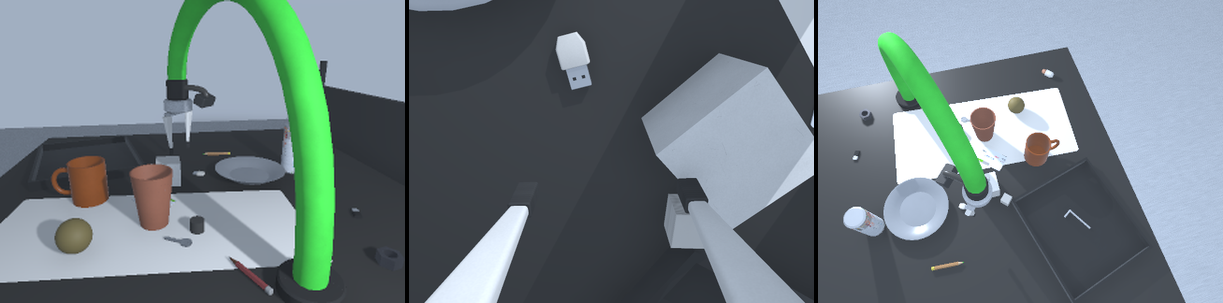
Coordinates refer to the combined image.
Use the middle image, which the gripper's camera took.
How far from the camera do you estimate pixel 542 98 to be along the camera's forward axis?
0.624ft

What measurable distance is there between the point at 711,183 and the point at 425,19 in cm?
17.3

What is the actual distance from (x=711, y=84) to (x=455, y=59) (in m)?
0.142

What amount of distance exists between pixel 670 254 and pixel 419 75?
0.199m

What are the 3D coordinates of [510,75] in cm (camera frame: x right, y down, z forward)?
(-5.9, -4.4, 18.5)

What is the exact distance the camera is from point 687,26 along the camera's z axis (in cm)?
17.7

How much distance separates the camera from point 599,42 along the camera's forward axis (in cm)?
17.9

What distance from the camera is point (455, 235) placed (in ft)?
0.744

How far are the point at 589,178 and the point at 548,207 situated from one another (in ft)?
0.120

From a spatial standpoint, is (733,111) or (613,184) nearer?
(733,111)

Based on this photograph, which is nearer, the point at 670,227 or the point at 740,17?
the point at 740,17

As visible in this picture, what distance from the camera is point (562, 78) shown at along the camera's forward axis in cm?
18.6

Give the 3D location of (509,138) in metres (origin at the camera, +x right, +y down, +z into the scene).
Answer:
(-0.064, -0.009, 0.199)

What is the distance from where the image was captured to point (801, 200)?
22.3 cm

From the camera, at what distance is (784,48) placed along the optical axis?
0.600ft

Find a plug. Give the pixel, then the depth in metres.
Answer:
[574,59], 0.175 metres

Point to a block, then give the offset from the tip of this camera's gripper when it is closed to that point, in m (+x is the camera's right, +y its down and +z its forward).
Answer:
(733, 137), offset (0.056, -0.022, -0.003)

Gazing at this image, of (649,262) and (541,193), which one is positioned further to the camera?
(649,262)

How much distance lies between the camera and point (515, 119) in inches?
7.66
